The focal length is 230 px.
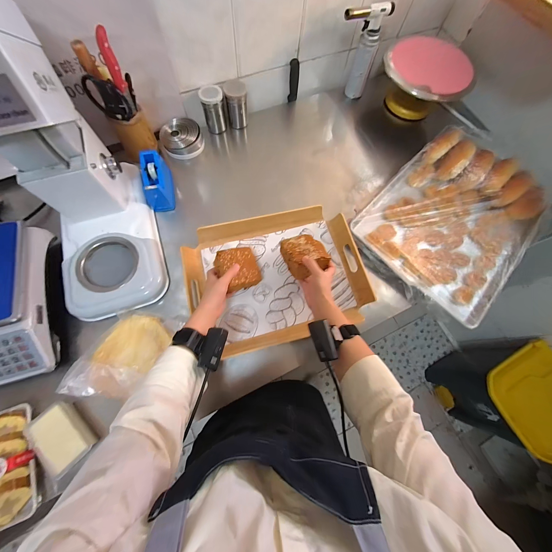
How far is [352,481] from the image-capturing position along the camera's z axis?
22.8 cm

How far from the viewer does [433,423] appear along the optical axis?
1227 millimetres

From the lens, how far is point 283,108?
86.2 centimetres

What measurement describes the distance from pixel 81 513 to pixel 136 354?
1.189 feet

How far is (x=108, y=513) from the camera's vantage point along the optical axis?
197 mm

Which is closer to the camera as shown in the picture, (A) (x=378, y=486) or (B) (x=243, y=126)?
(A) (x=378, y=486)

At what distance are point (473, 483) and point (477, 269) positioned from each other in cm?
126.7

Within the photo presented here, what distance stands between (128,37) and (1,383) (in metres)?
0.785

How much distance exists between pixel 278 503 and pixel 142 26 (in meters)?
0.882

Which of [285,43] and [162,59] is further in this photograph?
[285,43]

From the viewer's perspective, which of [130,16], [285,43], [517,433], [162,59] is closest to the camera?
[130,16]

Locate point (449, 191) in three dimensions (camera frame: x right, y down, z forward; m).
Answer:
(0.521, -0.253, 0.701)

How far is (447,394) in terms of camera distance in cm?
117.8

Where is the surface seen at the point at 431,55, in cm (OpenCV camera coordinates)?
(46.0, -65.4, 69.1)

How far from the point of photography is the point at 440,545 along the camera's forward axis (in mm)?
181

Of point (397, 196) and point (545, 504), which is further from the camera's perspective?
point (545, 504)

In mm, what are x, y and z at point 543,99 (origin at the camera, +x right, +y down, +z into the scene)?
(737, -485, 642)

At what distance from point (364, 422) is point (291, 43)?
3.148 ft

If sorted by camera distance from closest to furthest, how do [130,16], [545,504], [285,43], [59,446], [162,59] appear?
[59,446], [130,16], [162,59], [285,43], [545,504]

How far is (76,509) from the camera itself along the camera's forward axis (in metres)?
0.198

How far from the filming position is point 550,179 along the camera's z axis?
0.714m

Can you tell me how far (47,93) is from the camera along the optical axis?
40.6 cm

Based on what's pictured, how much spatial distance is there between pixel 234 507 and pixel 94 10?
842 mm
